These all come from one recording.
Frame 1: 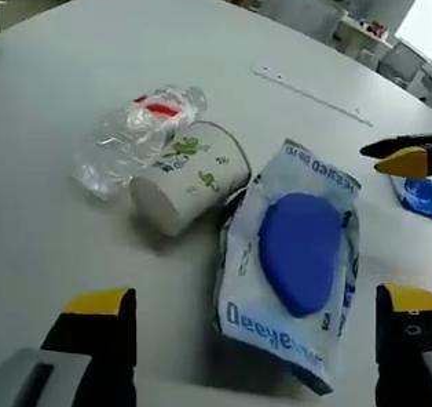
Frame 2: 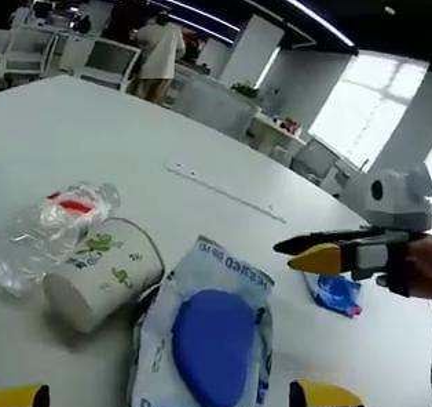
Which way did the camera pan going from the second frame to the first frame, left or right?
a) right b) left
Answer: b
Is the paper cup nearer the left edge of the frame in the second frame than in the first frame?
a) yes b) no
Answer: a
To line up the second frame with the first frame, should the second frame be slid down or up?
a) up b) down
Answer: a
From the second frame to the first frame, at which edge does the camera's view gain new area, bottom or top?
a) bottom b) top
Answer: a
